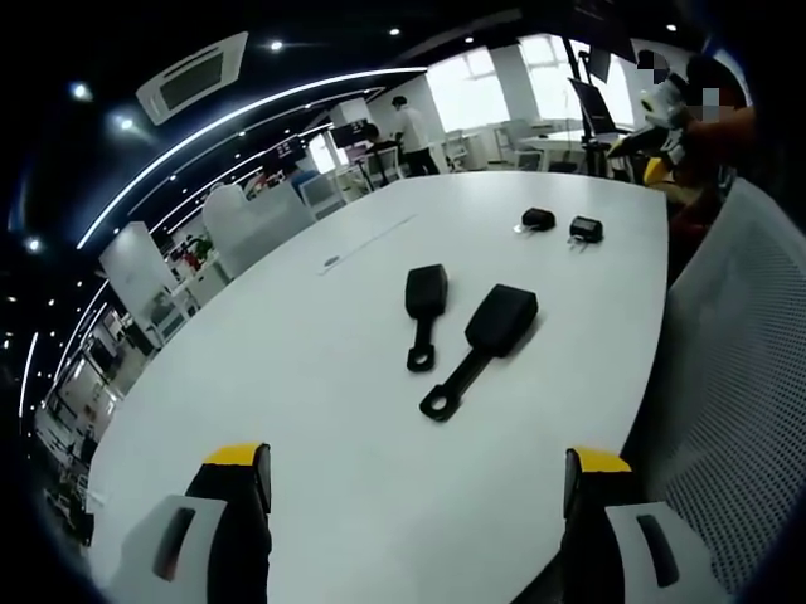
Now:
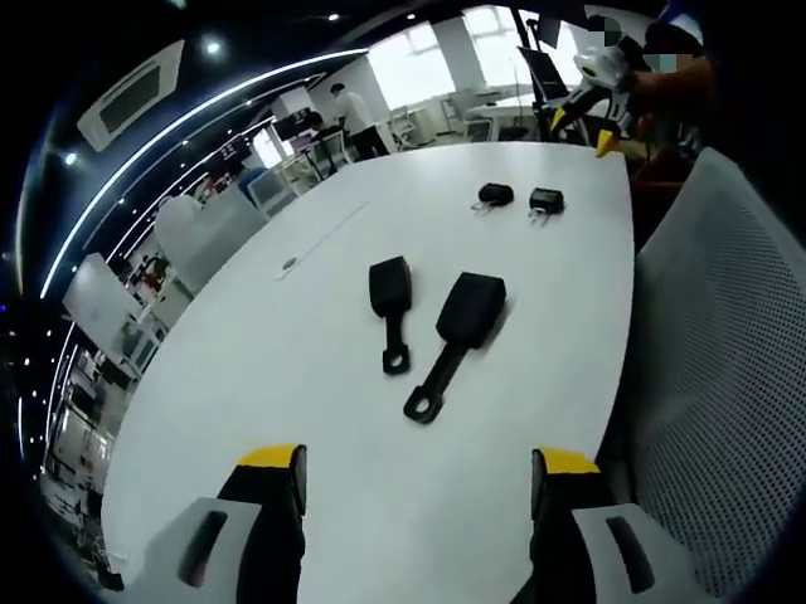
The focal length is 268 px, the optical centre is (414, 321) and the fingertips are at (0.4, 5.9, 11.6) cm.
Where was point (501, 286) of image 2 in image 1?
[533, 300]
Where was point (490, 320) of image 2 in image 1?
[518, 331]
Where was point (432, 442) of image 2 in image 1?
[444, 441]
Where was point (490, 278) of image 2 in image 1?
[523, 292]
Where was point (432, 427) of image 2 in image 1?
[447, 426]
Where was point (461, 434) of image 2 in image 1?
[474, 437]
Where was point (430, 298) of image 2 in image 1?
[462, 306]
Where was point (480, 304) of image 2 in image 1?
[510, 315]
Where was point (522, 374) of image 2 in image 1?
[543, 386]
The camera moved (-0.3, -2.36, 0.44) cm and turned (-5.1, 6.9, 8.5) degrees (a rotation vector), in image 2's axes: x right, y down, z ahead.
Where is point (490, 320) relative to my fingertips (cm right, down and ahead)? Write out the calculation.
In image 1: (518, 331)
Lens distortion: small
With the camera's turn undone = (518, 331) rotated by (5.1, -6.9, -8.5) degrees = (481, 295)
Disparity in y = 295 - 320 = -25 px
Pixels from centre = 295 - 321 = -26 px
Depth = (focal length × move down - pixels from centre × move ahead) / disparity = (268 × (-2.36) - (-26) × 0.44) / (-25) = (-632.48 - (-11.44)) / (-25) = -621.04 / (-25) = 24.8 cm
Right of the camera ≈ 7.2 cm
Down from the camera ≈ -0.1 cm
From the fingertips = (right, down, depth) - fingertips = (7.2, -0.1, 24.8) - (0.4, 5.9, 11.6) = (6.8, -6.0, 13.2) cm
If I closed now, would that point be between the fingertips? no
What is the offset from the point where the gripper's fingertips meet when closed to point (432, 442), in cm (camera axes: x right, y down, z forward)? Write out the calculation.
In image 1: (444, 441)
Lens distortion: small
With the camera's turn undone = (444, 441) rotated by (5.1, -6.9, -8.5) degrees = (426, 409)
Disparity in y = 409 - 442 = -33 px
Pixels from centre = 409 - 321 = 88 px
Depth = (focal length × move down - pixels from centre × move ahead) / disparity = (268 × (-2.36) - 88 × 0.44) / (-33) = (-632.48 - 38.72) / (-33) = -671.2 / (-33) = 20.3 cm
Right of the camera ≈ 1.4 cm
Down from the camera ≈ 9.9 cm
From the fingertips = (right, down, depth) - fingertips = (1.4, 9.9, 20.3) - (0.4, 5.9, 11.6) = (1.0, 4.0, 8.7) cm
If I closed now, would that point be between the fingertips? no
